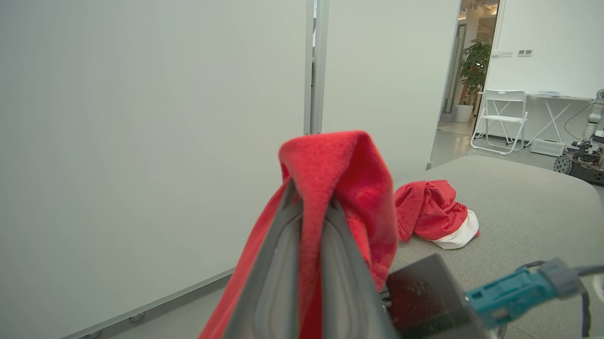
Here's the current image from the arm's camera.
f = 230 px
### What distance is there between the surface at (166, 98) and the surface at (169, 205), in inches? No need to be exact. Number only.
12

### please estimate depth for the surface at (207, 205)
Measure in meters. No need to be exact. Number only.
0.71

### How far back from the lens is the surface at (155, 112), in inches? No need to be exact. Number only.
21

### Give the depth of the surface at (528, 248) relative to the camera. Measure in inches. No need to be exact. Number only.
18

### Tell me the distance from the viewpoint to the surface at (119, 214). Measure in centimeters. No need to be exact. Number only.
57

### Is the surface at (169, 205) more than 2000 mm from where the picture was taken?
No

